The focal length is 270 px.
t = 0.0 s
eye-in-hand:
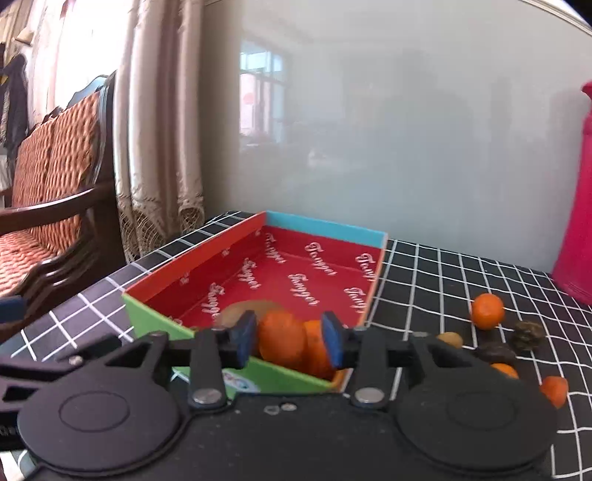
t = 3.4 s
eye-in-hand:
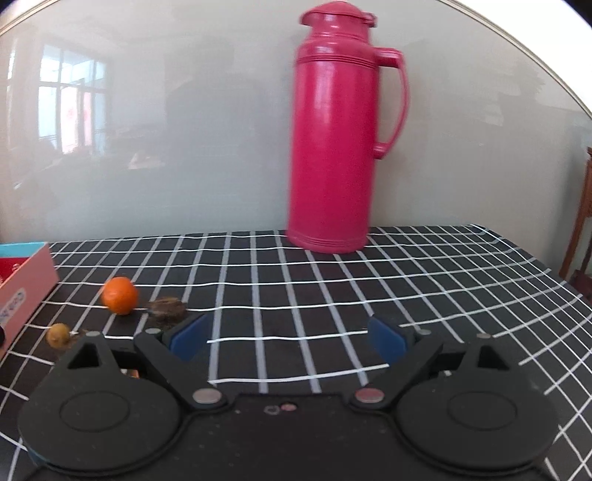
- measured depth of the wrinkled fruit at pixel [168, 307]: 22.5 cm
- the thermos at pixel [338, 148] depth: 35.0 cm
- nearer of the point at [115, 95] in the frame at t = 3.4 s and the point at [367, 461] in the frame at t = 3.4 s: the point at [367, 461] in the frame at t = 3.4 s
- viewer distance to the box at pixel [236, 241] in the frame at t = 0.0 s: 33.0 cm
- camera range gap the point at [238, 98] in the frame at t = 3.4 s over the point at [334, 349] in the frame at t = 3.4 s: 17.4 cm
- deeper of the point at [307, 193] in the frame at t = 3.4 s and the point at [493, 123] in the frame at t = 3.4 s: the point at [493, 123] in the frame at t = 3.4 s
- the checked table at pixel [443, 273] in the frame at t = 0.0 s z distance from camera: 35.2 cm
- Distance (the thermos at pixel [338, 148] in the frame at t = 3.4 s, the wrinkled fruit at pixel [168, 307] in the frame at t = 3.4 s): 28.6 cm
